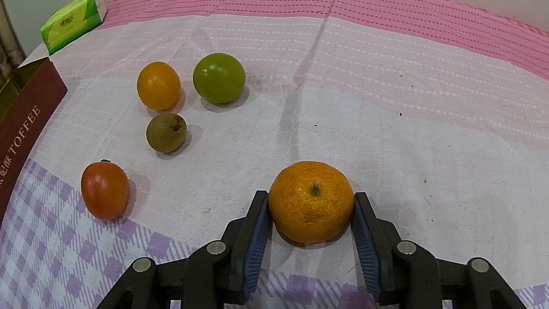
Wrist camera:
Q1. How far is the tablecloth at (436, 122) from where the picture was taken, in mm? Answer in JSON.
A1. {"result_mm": 166}

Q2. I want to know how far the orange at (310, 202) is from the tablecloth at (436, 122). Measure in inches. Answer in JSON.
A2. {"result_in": 4.6}

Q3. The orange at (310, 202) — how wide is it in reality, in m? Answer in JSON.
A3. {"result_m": 0.037}

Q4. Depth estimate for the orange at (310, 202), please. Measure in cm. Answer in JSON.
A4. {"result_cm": 10.1}

